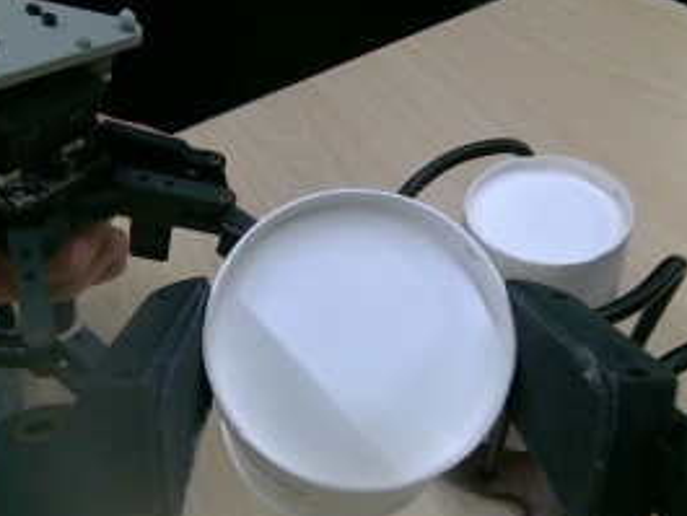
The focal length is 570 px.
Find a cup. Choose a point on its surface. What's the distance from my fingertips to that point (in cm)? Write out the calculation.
Where the fingertips would meet: at (352, 317), depth: about 11.2 cm
Cup: at (548, 203), depth: about 19.2 cm
Forward = object depth - fingertip depth = 19.2 - 11.2 = 8.0 cm
Right of the fingertips: about 7.3 cm
Down from the fingertips: about -3.4 cm
Total distance = sqrt(forward^2 + right^2 + down^2) = sqrt(8.0^2 + 7.3^2 + (-3.4)^2) = 11.4 cm
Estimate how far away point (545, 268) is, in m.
0.175
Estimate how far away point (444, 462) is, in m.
0.082
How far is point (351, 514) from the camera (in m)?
0.094
